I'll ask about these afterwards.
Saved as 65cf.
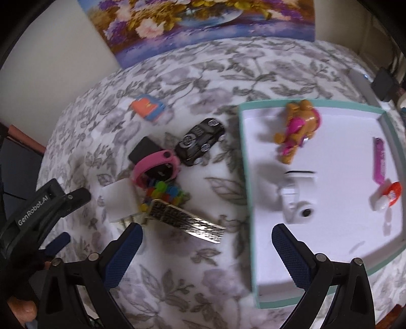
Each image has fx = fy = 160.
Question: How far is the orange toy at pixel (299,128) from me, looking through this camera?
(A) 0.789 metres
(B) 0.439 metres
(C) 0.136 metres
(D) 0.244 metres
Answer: (C)

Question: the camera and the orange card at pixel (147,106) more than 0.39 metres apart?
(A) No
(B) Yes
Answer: (A)

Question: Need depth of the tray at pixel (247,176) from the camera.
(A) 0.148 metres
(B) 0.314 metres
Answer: (A)

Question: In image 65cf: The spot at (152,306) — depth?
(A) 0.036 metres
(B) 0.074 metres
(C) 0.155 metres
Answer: (C)

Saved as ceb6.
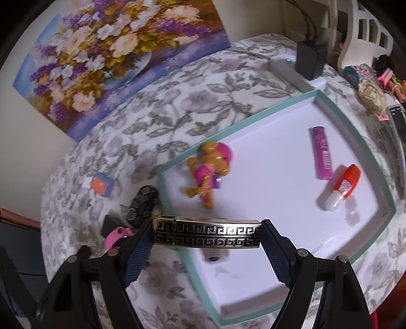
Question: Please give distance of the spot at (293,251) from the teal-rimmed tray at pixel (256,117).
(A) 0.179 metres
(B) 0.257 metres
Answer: (A)

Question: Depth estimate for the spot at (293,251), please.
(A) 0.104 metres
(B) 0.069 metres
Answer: (B)

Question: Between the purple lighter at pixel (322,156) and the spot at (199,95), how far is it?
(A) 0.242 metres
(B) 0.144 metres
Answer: (A)

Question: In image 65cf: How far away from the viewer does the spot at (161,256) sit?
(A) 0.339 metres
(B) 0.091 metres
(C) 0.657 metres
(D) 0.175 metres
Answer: (D)

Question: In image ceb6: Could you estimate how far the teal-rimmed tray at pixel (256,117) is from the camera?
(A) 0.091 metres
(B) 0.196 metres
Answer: (B)

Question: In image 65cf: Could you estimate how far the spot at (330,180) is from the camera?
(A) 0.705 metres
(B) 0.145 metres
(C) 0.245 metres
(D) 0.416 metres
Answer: (B)

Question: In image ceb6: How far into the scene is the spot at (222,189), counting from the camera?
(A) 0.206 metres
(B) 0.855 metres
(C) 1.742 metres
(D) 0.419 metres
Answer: (A)

